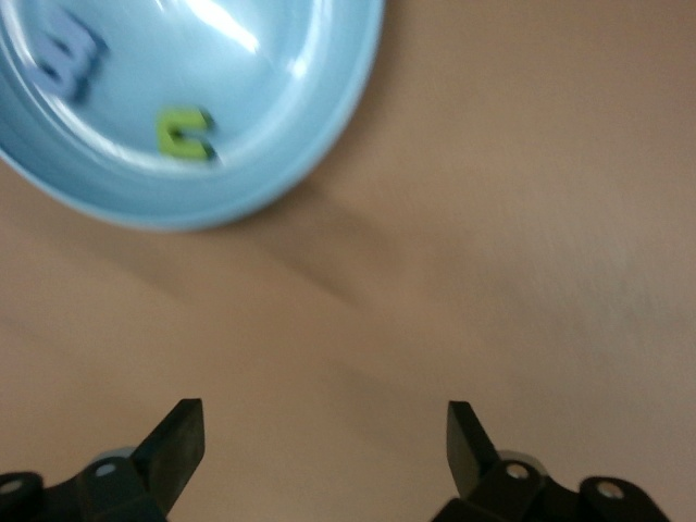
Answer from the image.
How much approach distance remains between the fingertips and the blue plate near [273, 164] in m? Digits only.
0.04
How far off is the blue letter near [66, 66] from the hand's fingertips in m? Digits only.
0.20
Relative to the hand, does the blue plate near [273, 164] fall on the left or right?
left
